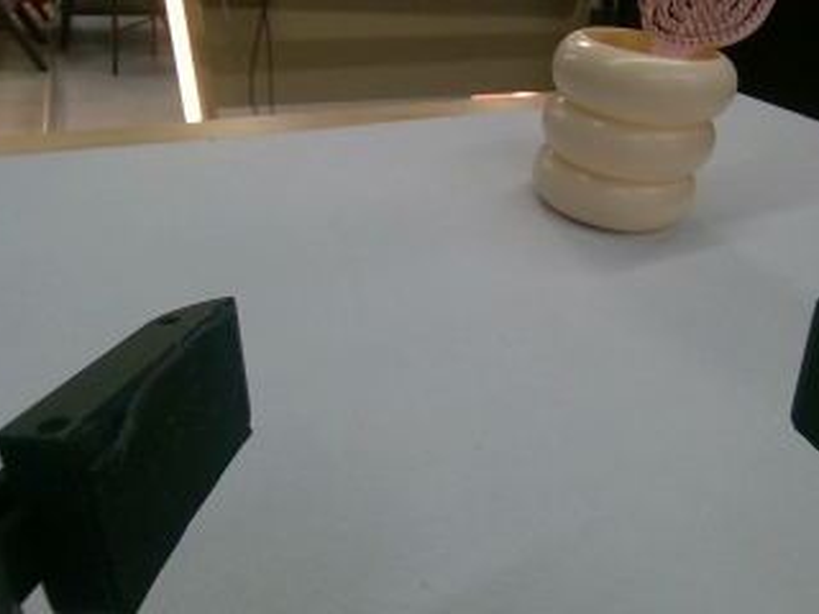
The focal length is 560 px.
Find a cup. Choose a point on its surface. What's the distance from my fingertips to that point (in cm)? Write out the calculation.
Where the fingertips would meet: at (510, 317), depth ~ 11.2 cm
Cup: at (636, 121), depth ~ 29.7 cm
Forward = object depth - fingertip depth = 29.7 - 11.2 = 18.5 cm
Right of the fingertips ~ 8.4 cm
Down from the fingertips ~ -10.2 cm
Total distance = sqrt(forward**2 + right**2 + down**2) = sqrt(18.5**2 + 8.4**2 + (-10.2)**2) = 22.7 cm
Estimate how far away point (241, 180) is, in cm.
34.4
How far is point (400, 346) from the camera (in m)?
0.235
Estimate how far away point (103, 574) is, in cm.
5.9
